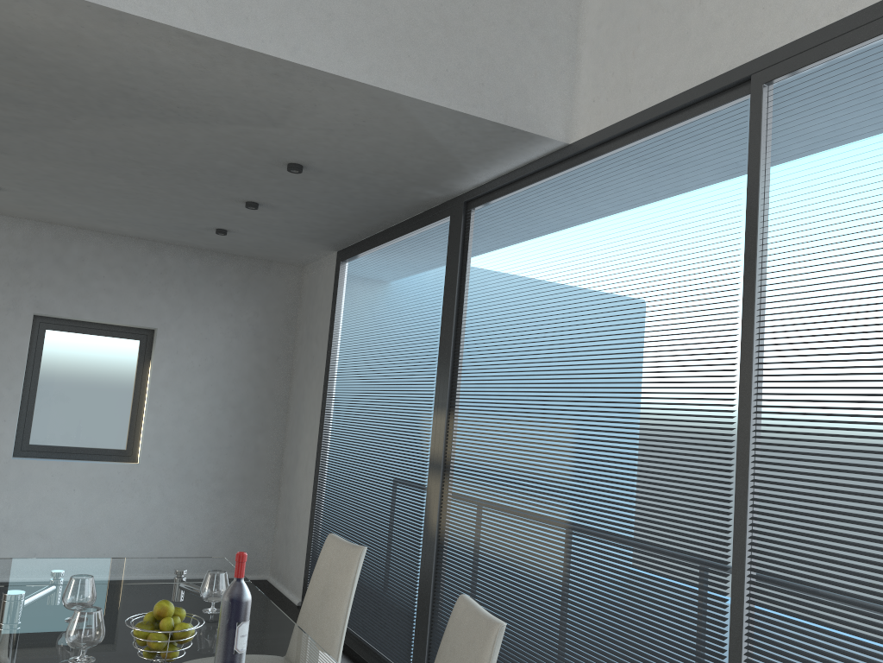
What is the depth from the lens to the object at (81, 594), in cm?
239.5
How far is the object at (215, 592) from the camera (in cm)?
262.9
